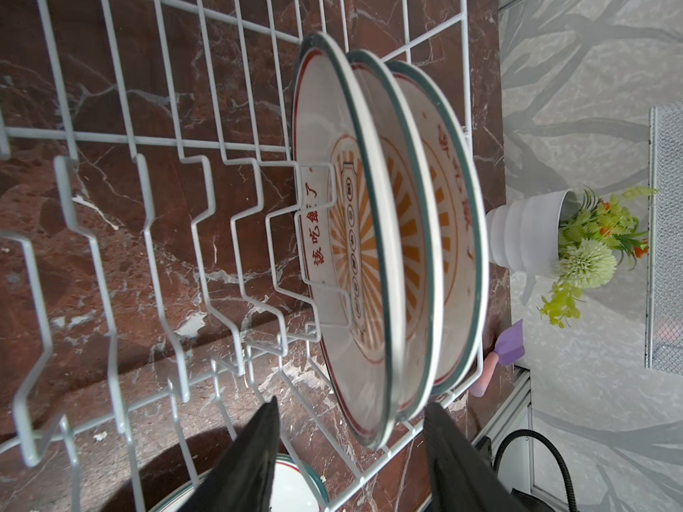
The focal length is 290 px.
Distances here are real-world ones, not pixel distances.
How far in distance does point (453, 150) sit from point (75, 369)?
0.790 feet

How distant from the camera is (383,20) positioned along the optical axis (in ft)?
1.074

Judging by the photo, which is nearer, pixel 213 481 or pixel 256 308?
pixel 213 481

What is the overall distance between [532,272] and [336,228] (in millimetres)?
390

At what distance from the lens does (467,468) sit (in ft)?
0.211

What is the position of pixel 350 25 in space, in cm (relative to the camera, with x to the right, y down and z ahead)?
(1.0, -22.4, 29.8)

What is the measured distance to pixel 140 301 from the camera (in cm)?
19.8

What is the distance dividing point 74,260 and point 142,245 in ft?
0.113

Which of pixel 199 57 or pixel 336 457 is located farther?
pixel 336 457

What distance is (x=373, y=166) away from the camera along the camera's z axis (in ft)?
0.262

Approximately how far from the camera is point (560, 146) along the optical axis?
52.6 cm

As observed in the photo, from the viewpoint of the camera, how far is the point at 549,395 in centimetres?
62.4

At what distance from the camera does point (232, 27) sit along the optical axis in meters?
0.226

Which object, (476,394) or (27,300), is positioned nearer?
(27,300)

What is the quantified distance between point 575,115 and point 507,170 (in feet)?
0.449

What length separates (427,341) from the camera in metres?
0.102

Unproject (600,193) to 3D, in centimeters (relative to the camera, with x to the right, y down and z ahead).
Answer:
(46.3, -10.5, 49.5)
